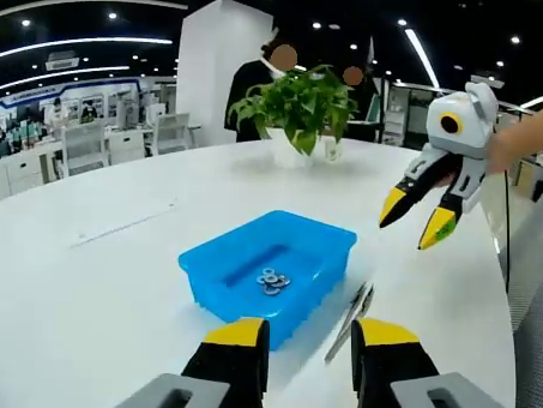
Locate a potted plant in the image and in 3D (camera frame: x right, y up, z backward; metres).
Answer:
(305,115), at (0.092, 0.255, -0.695)

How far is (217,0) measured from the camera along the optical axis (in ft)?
8.52

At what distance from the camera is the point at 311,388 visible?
0.15m

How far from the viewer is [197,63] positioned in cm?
305.3

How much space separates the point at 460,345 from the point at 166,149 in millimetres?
2978

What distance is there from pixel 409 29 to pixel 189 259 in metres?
4.40

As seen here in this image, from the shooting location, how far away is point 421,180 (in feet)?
0.83

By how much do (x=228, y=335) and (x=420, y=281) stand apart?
274 mm

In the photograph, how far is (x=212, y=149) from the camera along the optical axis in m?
1.18

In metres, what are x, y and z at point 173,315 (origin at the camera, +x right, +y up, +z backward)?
(-0.103, -0.111, -0.227)

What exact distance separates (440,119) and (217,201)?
17.05 inches

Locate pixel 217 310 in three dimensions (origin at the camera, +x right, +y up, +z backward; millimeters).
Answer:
(-52, -97, -217)

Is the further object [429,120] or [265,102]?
[265,102]

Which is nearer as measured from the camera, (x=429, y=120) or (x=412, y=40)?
(x=429, y=120)

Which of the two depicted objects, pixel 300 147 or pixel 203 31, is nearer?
pixel 300 147

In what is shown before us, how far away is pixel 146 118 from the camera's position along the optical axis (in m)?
3.29

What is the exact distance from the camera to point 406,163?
1.01m

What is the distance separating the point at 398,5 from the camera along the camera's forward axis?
2509 millimetres
